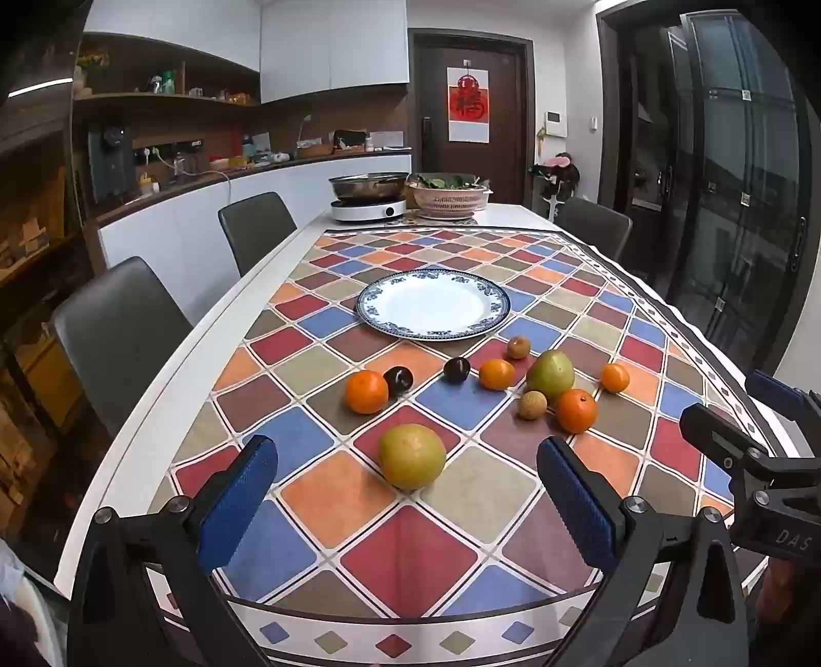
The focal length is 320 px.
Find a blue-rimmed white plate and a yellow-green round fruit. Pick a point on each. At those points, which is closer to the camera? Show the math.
Blue-rimmed white plate: at (433, 304), depth ≈ 45.3 cm
Yellow-green round fruit: at (412, 455), depth ≈ 20.1 cm
Depths: 20.1 < 45.3
Closer: yellow-green round fruit
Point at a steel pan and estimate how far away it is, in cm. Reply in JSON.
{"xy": [368, 197], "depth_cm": 88.5}
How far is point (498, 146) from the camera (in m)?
2.11
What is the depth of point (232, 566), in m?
0.16
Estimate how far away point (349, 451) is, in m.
0.25
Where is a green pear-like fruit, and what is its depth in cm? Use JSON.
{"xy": [549, 375], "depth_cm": 26.6}
